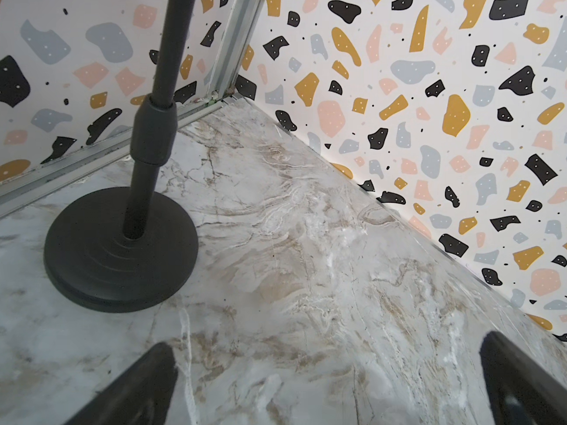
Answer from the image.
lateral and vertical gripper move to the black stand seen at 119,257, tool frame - left: 16.1 centimetres / down: 6.8 centimetres
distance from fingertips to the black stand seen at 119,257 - 21.7 centimetres
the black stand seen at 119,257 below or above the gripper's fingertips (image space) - above
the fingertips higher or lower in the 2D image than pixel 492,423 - higher
